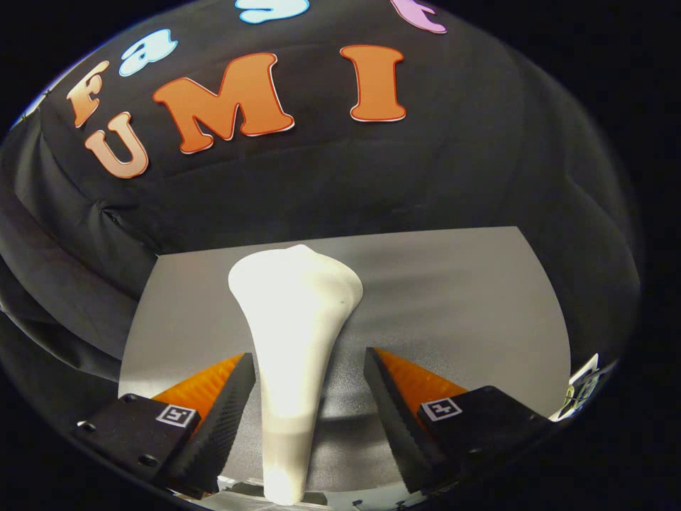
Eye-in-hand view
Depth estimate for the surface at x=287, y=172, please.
0.725 m
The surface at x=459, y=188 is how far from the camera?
0.818 m
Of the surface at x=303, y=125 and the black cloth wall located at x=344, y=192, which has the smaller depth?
the surface at x=303, y=125
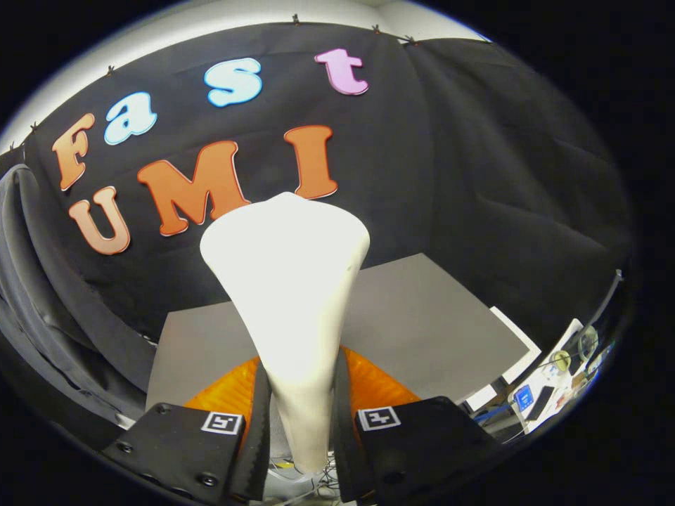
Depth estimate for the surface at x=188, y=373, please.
0.243 m
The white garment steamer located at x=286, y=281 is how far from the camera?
0.112 m
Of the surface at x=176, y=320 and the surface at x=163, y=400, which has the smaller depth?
the surface at x=163, y=400
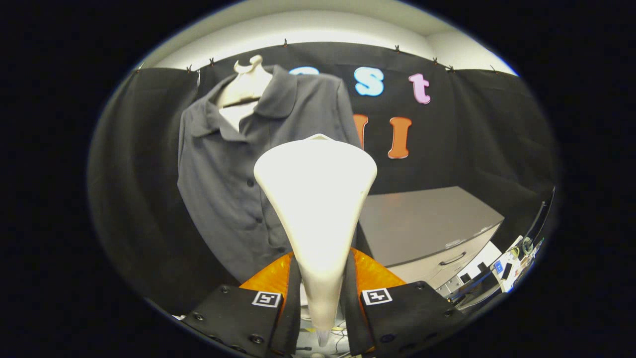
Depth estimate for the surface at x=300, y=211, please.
0.119 m
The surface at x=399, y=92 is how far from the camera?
0.831 m
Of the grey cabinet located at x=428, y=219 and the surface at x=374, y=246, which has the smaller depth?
the surface at x=374, y=246
